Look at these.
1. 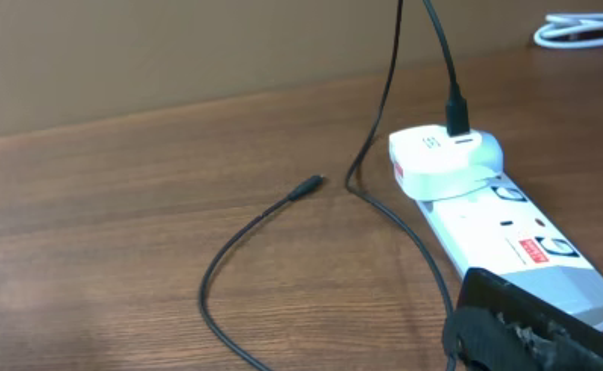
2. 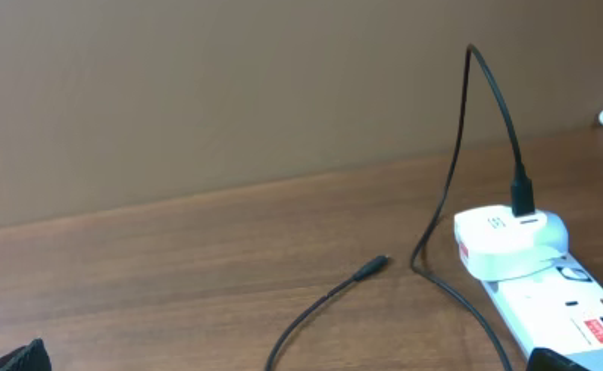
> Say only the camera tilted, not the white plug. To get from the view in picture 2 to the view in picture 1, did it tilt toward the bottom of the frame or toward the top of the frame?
Toward the bottom of the frame
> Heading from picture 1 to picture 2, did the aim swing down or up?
Up
